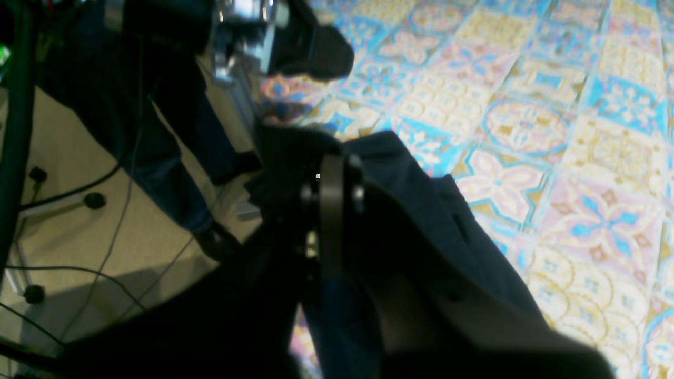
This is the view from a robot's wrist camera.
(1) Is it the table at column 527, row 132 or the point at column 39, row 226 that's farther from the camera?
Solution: The point at column 39, row 226.
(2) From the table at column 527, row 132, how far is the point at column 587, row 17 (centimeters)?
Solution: 27.6 cm.
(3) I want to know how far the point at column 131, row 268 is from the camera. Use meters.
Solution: 1.166 m.
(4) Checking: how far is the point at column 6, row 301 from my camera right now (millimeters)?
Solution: 1132 mm.
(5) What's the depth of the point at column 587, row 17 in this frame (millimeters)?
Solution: 420 mm.
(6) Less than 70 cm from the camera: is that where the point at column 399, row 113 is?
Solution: Yes.
